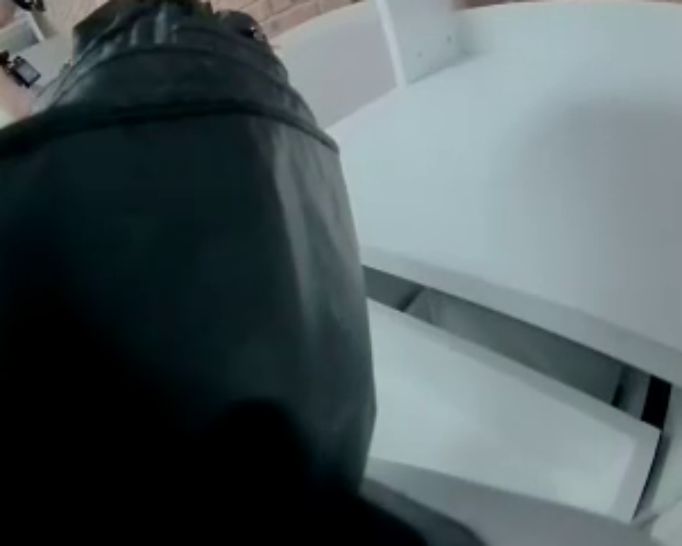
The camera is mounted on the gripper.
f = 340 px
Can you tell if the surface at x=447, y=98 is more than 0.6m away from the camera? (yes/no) No
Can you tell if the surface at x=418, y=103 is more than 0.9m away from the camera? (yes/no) No
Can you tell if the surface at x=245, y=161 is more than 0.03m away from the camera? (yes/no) Yes
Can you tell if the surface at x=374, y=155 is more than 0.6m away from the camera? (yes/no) No
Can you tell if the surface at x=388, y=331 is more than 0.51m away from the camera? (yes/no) No
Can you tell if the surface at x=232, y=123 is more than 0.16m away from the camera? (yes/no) No
